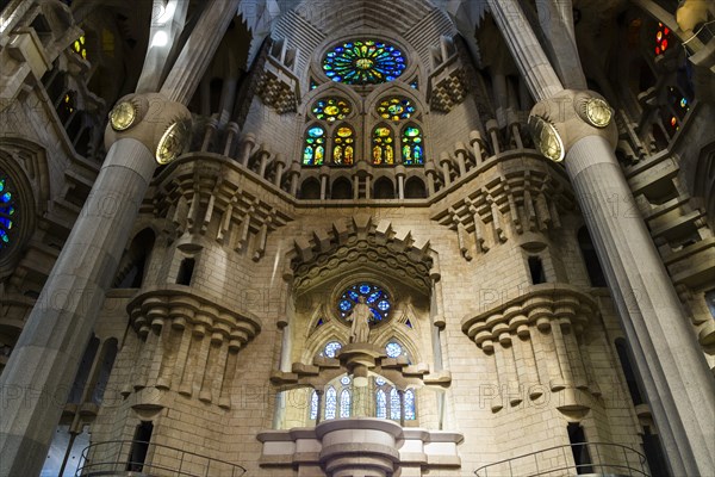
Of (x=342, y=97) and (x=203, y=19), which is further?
(x=342, y=97)

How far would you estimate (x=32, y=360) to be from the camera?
301 inches

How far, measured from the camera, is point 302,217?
49.9 feet

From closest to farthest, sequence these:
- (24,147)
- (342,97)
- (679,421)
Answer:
(679,421)
(24,147)
(342,97)

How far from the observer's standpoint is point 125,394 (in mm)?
11078

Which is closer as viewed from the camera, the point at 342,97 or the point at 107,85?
the point at 107,85

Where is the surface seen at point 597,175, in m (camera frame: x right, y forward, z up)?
(4.02, 9.41, 1.05)

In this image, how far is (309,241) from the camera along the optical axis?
14.6 metres

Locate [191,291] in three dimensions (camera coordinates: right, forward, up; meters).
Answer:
(-3.51, 11.86, -1.12)

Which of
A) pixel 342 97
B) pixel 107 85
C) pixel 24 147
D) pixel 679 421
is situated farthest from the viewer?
pixel 342 97

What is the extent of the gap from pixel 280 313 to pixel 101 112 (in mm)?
7848

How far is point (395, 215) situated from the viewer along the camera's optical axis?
1509 cm

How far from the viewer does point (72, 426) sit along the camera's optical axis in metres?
11.1

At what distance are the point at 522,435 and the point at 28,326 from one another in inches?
339

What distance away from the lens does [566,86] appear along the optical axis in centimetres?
1131

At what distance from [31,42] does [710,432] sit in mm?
13495

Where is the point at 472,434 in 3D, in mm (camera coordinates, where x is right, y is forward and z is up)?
(2279, 11133, -3885)

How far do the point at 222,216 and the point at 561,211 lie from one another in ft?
27.6

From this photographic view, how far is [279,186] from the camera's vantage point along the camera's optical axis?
50.2 ft

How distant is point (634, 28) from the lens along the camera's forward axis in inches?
609

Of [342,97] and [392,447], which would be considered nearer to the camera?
[392,447]

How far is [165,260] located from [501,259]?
7.84 metres

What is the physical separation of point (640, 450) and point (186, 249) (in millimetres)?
10242
